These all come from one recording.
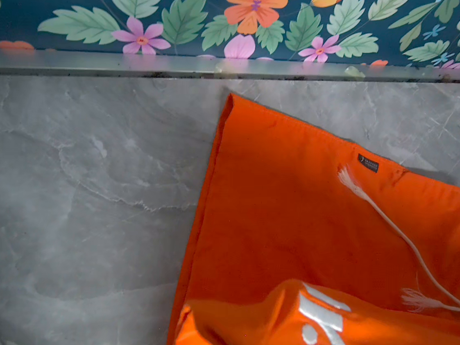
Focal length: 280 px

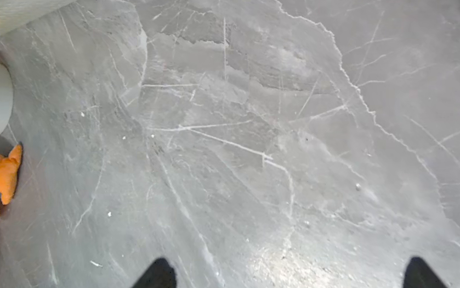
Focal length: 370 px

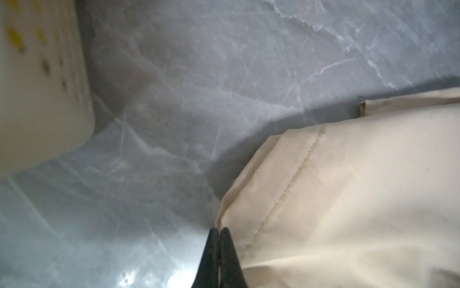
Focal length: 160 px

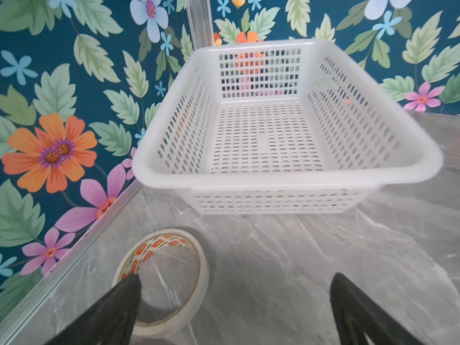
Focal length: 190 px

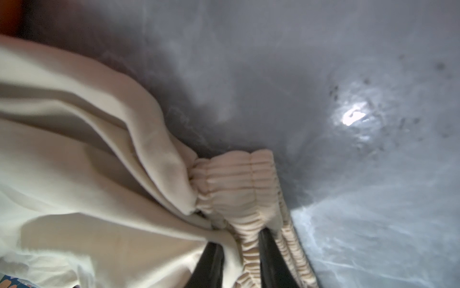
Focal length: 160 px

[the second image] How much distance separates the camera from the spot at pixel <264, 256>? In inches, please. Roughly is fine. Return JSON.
{"estimate_in": 12}
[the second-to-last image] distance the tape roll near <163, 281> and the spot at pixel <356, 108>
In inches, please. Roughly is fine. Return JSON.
{"estimate_in": 12}
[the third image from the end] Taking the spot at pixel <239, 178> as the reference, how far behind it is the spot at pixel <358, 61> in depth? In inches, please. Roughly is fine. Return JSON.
{"estimate_in": 1}
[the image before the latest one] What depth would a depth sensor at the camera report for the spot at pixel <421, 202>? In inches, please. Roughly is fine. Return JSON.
{"estimate_in": 9}
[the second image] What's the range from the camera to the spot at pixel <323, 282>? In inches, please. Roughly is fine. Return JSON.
{"estimate_in": 11}
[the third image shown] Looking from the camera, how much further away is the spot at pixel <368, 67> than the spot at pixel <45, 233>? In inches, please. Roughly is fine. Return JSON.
{"estimate_in": 2}
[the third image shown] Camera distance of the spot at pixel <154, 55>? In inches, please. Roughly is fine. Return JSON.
{"estimate_in": 5}
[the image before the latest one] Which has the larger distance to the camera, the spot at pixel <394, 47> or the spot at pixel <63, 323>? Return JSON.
{"estimate": "spot at pixel <394, 47>"}
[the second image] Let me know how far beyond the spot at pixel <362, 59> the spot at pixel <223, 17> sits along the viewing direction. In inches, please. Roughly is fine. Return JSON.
{"estimate_in": 3}
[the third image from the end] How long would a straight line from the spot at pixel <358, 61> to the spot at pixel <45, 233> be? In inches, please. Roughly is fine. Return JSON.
{"estimate_in": 11}
